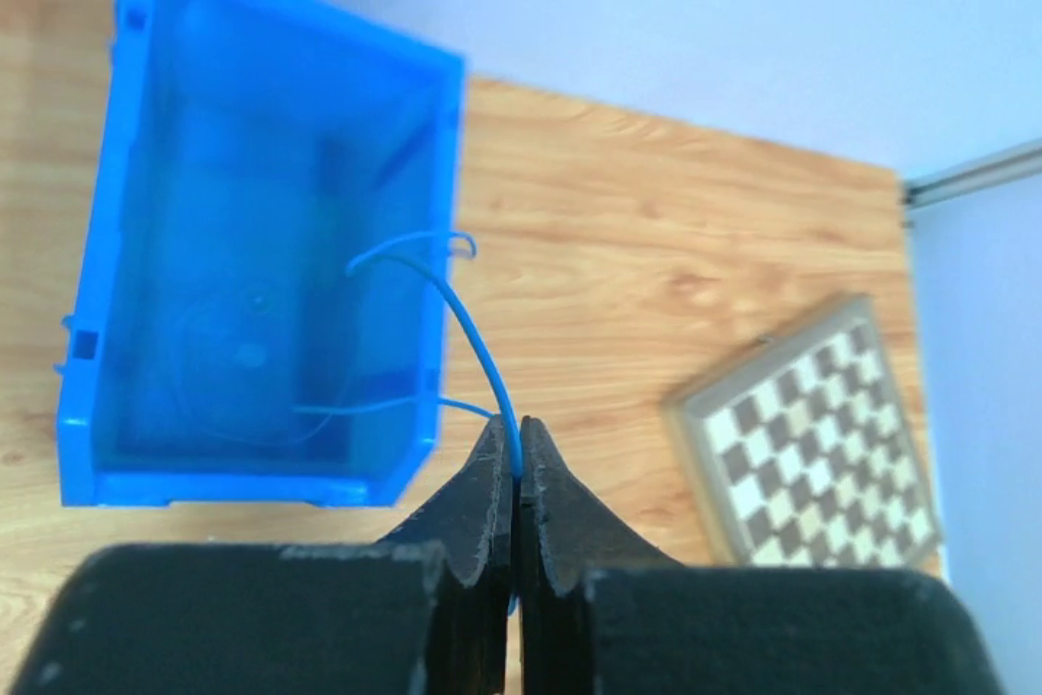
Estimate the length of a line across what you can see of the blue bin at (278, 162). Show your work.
Actual size ≈ 15.0 cm
Edge pixels: (86, 245), (447, 271)
Size in pixels = √((447 − 86)² + (271 − 245)²) = 362 px
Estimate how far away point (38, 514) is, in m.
0.310
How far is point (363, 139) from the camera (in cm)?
39.3
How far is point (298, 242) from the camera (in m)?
0.383
